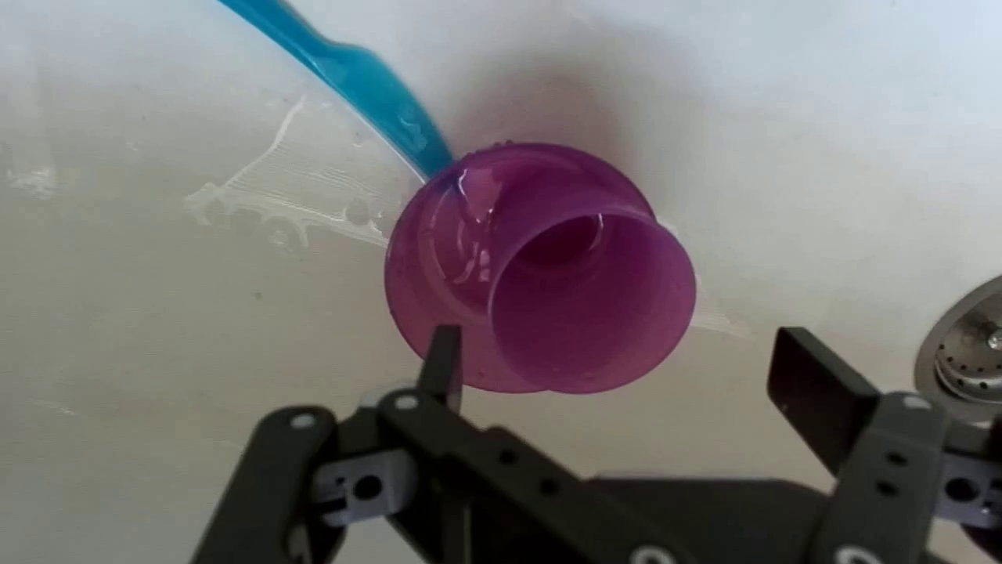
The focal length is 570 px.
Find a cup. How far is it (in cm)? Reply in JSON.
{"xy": [593, 312], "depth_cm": 26.9}
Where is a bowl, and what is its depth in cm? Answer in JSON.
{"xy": [422, 298], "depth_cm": 27.5}
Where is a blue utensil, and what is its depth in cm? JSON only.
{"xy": [369, 85], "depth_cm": 25.0}
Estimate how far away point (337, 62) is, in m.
0.245
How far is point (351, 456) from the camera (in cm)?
11.0
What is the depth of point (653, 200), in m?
0.281
